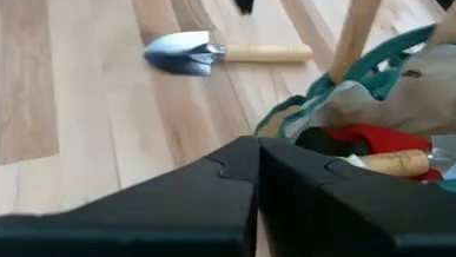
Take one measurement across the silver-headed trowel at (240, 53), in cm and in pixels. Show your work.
Actual size ~ 17.7 cm
Endpoints: (144, 53), (311, 53)
Size in pixels = 311 - 144 = 167 px
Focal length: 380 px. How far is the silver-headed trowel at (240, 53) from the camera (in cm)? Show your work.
Distance from the camera = focal length * actual size / size in pixels = 380 * 17.7 / 167 = 40.3 cm
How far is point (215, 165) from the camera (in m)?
0.073
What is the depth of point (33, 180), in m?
0.296
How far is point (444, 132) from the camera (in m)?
0.331
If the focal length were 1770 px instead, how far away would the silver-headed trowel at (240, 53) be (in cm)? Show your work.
Distance from the camera = focal length * actual size / size in pixels = 1770 * 17.7 / 167 = 187.6 cm
